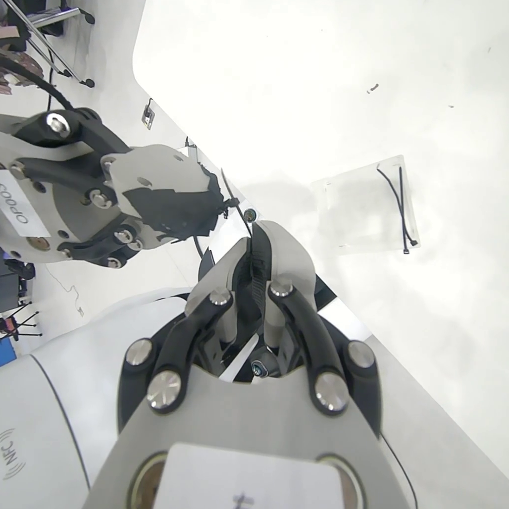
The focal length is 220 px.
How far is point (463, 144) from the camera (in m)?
0.21
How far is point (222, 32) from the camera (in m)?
0.35
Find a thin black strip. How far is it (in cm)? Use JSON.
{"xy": [30, 354], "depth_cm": 28.0}
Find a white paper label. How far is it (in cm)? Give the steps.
Location: (200, 478)
Endpoints: (162, 477), (339, 477)
Size in pixels = 339 - 162 = 177 px
Physical size: about 3.7 cm
Depth = focal length * physical size / size in pixels = 220 * 3.7 / 177 = 4.6 cm
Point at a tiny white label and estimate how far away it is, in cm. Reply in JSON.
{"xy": [2, 185], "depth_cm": 10.1}
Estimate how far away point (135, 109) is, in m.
1.63
